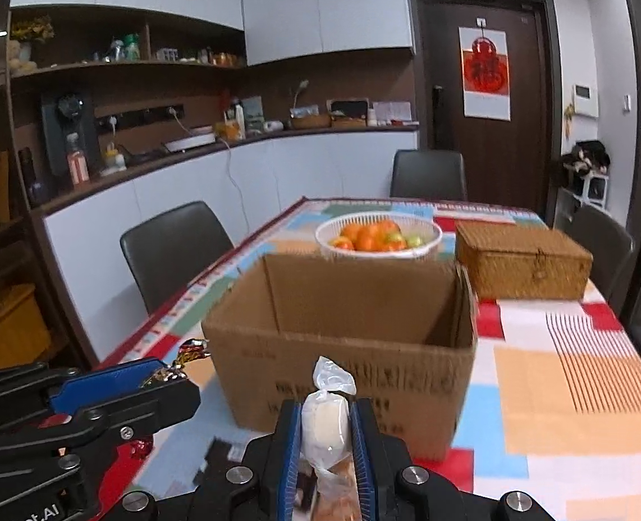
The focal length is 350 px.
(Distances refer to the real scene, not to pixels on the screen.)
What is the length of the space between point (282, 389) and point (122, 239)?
76.2cm

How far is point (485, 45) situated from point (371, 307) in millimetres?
2359

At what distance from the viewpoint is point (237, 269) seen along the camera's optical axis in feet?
2.416

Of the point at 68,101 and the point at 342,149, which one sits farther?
the point at 342,149

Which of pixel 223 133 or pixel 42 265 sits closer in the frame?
pixel 42 265

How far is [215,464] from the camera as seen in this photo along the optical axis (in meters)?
0.288

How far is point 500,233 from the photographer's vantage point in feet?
1.931

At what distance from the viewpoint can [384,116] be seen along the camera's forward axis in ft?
6.725

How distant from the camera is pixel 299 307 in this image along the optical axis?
42.1 cm

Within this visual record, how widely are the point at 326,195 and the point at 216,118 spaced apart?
95.0cm

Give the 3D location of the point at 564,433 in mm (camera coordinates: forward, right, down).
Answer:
(278, 275, 179)

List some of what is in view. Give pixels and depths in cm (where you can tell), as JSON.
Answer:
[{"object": "brown packet", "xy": [335, 508], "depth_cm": 23.2}, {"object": "box", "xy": [349, 362]}, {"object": "clear wrapper", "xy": [325, 424]}]

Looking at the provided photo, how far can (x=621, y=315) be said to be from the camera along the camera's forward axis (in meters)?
1.452

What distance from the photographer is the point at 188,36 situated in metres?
1.648

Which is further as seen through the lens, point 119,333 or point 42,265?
point 119,333

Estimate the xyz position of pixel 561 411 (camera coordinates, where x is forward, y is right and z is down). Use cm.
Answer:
(30.7, 28.7, 16.5)

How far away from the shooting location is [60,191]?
945mm

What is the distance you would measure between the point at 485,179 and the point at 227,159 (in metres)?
1.713
